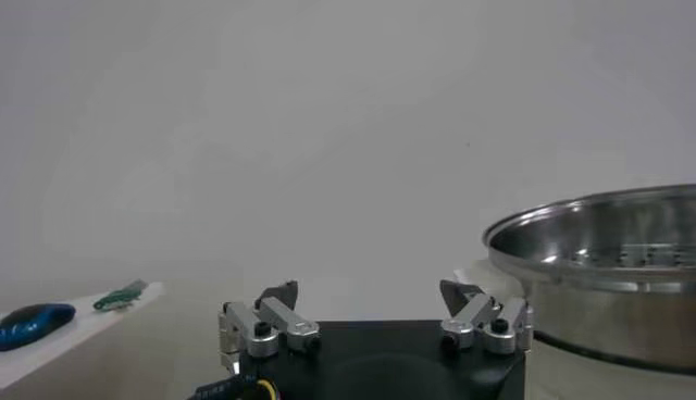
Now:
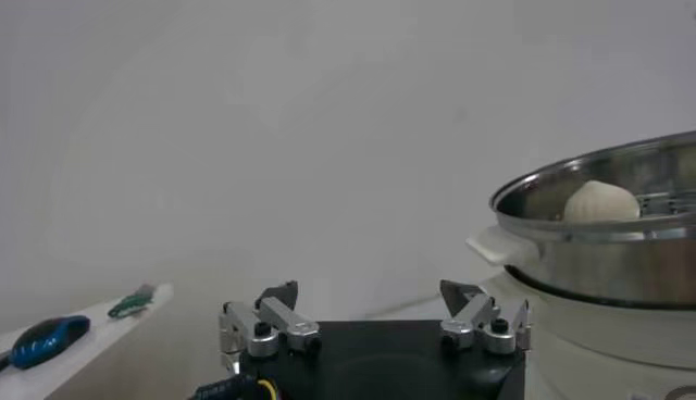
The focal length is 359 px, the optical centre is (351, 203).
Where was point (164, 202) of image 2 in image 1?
[166, 200]
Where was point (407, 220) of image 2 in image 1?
[404, 243]
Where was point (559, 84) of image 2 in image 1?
[571, 122]
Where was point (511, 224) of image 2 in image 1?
[501, 260]
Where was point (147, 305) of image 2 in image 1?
[133, 302]
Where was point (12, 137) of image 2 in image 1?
[29, 122]
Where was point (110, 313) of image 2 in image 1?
[95, 305]
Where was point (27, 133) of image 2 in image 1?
[44, 119]
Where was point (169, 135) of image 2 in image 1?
[178, 135]
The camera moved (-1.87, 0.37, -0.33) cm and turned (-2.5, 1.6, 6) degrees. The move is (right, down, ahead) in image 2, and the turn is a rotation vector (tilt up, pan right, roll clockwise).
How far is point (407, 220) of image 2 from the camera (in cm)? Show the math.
Same point in image 1: (404, 243)
Lens distortion: small
Corrected for the turn = (404, 243) rotated by (2.5, -1.6, -6) degrees = (397, 222)
Disparity in x = 397 − 407 = -10 px
Pixels from centre = 397 − 351 = 46 px
Depth = (focal length × move right − pixels from centre × move ahead) ÷ disparity = (359 × (-1.87) − 46 × (-0.33)) ÷ (-10) = (-671.33 − (-15.18)) ÷ (-10) = -656.15 ÷ (-10) = 65.6 cm
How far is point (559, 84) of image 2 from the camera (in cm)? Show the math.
Same point in image 1: (571, 122)
Lens distortion: small
Corrected for the turn = (571, 122) rotated by (2.5, -1.6, -6) degrees = (550, 85)
Disparity in x = 550 − 559 = -9 px, too small to triangulate
Estimated depth ≈ 63.6 cm
